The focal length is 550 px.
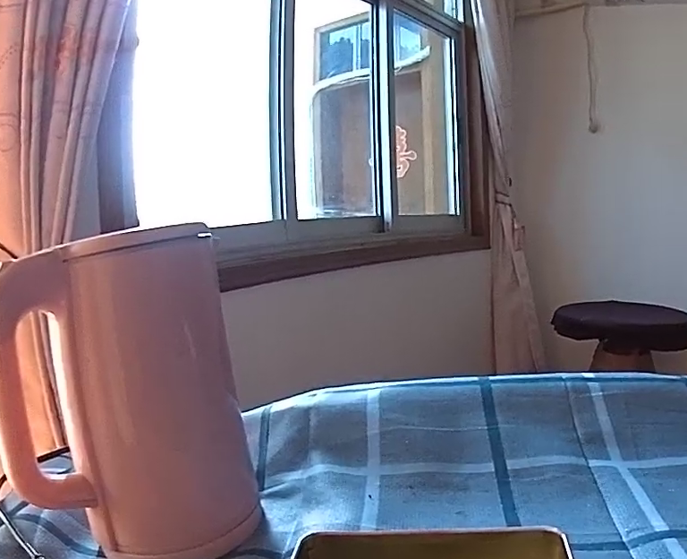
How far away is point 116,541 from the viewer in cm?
33.2

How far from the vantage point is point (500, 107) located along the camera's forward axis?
2.32m

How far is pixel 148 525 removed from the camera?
330 millimetres

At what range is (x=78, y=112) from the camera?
87.8 cm

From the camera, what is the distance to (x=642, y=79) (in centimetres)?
223.1

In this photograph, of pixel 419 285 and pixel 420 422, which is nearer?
pixel 420 422

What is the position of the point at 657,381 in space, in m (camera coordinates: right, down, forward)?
(0.300, 0.088, 0.458)

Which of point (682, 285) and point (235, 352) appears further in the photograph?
point (682, 285)

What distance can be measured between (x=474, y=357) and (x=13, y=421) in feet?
7.38

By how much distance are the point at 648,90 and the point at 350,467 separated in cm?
251.9

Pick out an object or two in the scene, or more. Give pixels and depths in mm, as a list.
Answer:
- stool (623, 329): 1911 mm
- pink kettle (129, 400): 332 mm

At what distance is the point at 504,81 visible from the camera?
90.55 inches

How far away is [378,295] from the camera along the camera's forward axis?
71.61 inches

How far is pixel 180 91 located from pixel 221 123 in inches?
6.33

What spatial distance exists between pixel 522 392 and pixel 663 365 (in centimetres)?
223.1

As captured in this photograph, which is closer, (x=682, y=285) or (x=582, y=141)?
(x=682, y=285)

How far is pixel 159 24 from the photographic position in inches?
48.32

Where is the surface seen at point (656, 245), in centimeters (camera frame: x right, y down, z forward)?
(142.8, -21.9, 226.3)
